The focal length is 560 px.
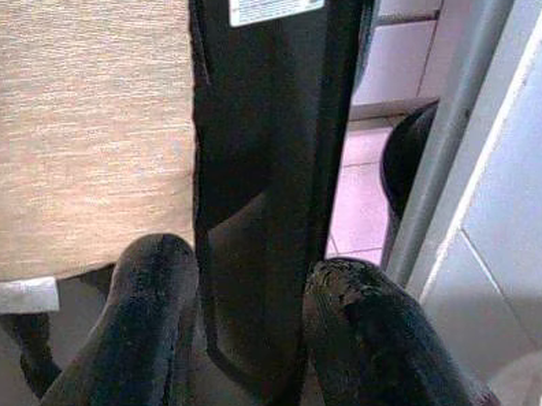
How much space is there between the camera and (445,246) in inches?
18.02

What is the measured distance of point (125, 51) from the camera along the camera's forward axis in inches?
12.92

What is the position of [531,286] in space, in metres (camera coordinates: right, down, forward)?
(0.164, 0.053, 0.367)

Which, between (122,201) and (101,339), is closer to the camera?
(101,339)

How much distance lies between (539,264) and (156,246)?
12.71 inches

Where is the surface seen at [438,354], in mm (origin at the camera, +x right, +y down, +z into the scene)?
(21, 19, 71)

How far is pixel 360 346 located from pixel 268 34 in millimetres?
316

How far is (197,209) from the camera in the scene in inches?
17.03

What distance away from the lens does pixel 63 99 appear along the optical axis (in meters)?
0.335

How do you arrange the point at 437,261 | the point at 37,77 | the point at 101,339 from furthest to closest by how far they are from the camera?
the point at 437,261 → the point at 37,77 → the point at 101,339

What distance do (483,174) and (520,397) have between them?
182 millimetres

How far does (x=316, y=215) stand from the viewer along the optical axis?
51.0 centimetres

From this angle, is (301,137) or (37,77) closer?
(37,77)

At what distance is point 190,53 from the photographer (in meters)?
0.344

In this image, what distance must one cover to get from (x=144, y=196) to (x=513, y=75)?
0.254 metres

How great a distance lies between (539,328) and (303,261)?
23.2cm

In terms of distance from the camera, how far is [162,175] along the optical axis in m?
0.395

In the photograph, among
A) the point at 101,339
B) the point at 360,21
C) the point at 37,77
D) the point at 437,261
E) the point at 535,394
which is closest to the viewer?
the point at 101,339

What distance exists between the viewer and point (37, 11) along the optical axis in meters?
0.298

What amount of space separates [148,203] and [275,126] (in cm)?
11.2

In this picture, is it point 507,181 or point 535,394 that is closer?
point 535,394

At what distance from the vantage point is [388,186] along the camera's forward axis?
0.734 meters

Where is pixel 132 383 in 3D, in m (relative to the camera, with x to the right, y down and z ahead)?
(-0.016, 0.020, 0.060)
